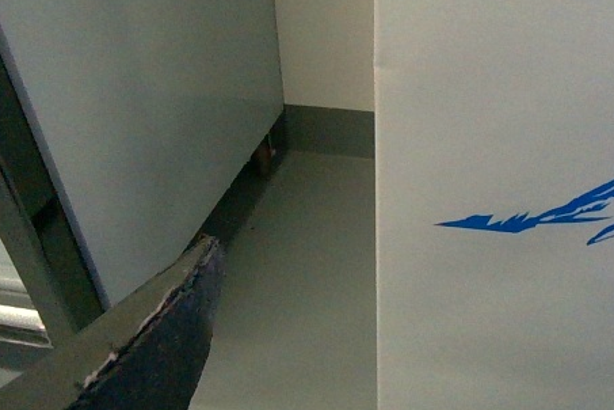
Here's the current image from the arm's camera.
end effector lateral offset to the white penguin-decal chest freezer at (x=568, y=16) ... 7.1 centimeters to the right
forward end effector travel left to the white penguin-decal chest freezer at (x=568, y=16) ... 16.0 centimeters
